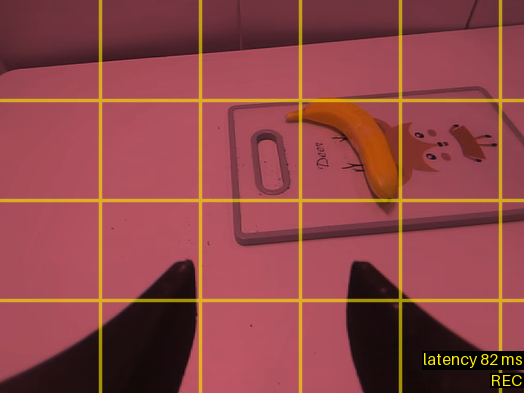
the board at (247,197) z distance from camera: 17.6 inches
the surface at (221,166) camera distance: 19.2 inches
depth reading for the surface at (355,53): 25.4 inches
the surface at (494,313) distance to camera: 13.7 inches
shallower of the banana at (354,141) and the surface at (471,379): the surface at (471,379)
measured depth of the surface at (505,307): 13.8 inches
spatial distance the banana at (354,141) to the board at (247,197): 5.6 inches
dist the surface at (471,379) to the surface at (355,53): 25.1 inches
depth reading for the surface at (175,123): 21.5 inches
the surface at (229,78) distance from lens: 24.1 inches
